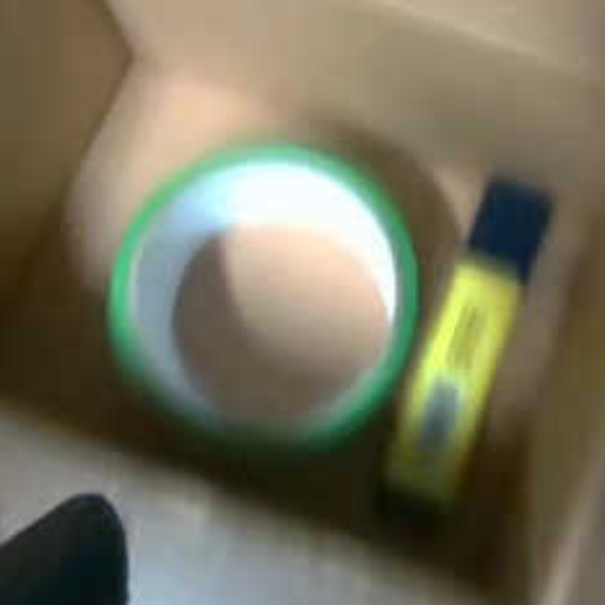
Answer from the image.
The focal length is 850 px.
### real length of the yellow highlighter near 445,398 in cm?
Roughly 11.2 centimetres at its longest.

### How far into the scene is the green tape roll, counting from the camera in cm?
I'd estimate 27.1 centimetres.

### Before I do anything, I need to know how wide the yellow highlighter near 445,398 is. Give it in cm.
Just about 2.4 centimetres.

### Ignore everything else; how wide is the green tape roll in cm?
I'd put it at 9.1 centimetres.

### How far from the green tape roll near 271,185 is the yellow highlighter near 445,398 in cm?
Best guess: 8.8 centimetres.

